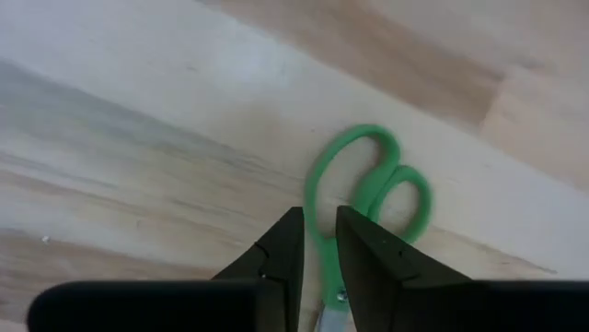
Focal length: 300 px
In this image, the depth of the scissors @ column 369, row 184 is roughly 0.125 metres.
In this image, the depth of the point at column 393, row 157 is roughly 0.125 metres.
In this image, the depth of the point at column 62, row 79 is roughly 0.099 metres.
